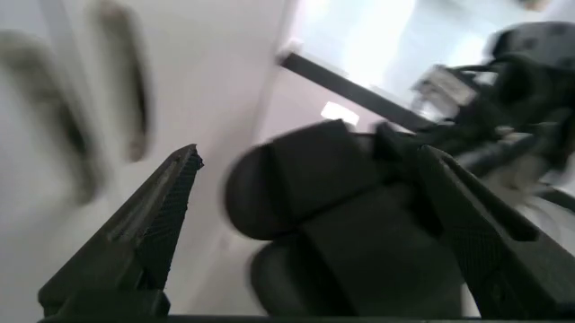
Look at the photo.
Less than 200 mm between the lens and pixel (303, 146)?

No.

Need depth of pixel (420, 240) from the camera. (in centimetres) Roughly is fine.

Around 21 cm.

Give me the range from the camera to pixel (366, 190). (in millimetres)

Around 240 mm.

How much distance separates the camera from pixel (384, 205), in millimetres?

Around 226 mm.

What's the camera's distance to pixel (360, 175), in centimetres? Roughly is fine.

Around 25 cm.

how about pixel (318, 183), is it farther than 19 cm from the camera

Yes.

